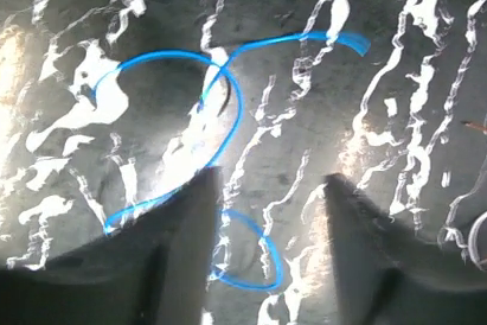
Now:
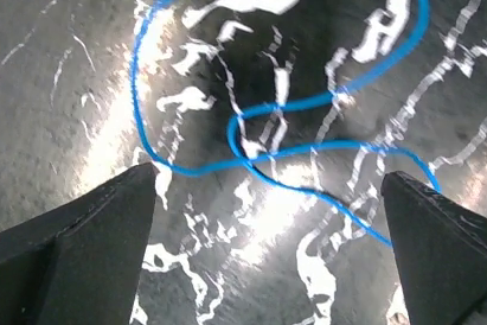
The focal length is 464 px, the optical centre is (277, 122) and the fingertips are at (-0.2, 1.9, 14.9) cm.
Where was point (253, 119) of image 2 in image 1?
[110, 209]
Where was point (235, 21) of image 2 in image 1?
[76, 135]
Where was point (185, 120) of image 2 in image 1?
[49, 224]
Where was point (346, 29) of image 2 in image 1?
[173, 123]
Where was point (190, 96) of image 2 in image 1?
[49, 204]
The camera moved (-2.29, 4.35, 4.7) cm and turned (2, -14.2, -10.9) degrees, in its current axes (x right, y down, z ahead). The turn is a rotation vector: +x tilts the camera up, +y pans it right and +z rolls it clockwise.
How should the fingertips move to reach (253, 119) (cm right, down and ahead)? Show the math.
Match in image 1: (110, 209)
Lens distortion: small
Corrected for the turn = (110, 209) rotated by (-2, 14.2, 10.9) degrees = (216, 199)
Shift in y = 199 − 119 = 80 px
Pixels from centre = 199 − 122 = 77 px
Depth = (focal length × move down − pixels from centre × move ahead) ÷ shift = (464 × 4.35 − 77 × 4.7) ÷ 80 = (2018.4 − 361.9) ÷ 80 = 1656.5 ÷ 80 = 20.7 cm
Right of the camera = (x − centre x) × depth ÷ focal length = (253 − 277) × 20.7 ÷ 464 = -1.1 cm
Down from the camera = (y − centre y) × depth ÷ focal length = (119 − 122) × 20.7 ÷ 464 = -0.1 cm
Offset = (right, down, depth) − fingertips = (-1.1, -0.1, 20.7) − (-0.2, 1.9, 14.9) = (-0.9, -2.0, 5.8) cm
If I closed now, would that point be between the fingertips? no
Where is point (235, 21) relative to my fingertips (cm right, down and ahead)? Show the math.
Match in image 1: (76, 135)
Lens distortion: small
Corrected for the turn = (76, 135) rotated by (-2, 14.2, 10.9) degrees = (201, 125)
Shift in y = 125 − 21 = 104 px
Pixels from centre = 125 − 122 = 3 px
Depth = (focal length × move down − pixels from centre × move ahead) ÷ shift = (464 × 4.35 − 3 × 4.7) ÷ 104 = (2018.4 − 14.1) ÷ 104 = 2004.3 ÷ 104 = 19.3 cm
Right of the camera = (x − centre x) × depth ÷ focal length = (235 − 277) × 19.3 ÷ 464 = -1.7 cm
Down from the camera = (y − centre y) × depth ÷ focal length = (21 − 122) × 19.3 ÷ 464 = -4.2 cm
Offset = (right, down, depth) − fingertips = (-1.7, -4.2, 19.3) − (-0.2, 1.9, 14.9) = (-1.5, -6.1, 4.4) cm
If I closed now, would that point be between the fingertips? no
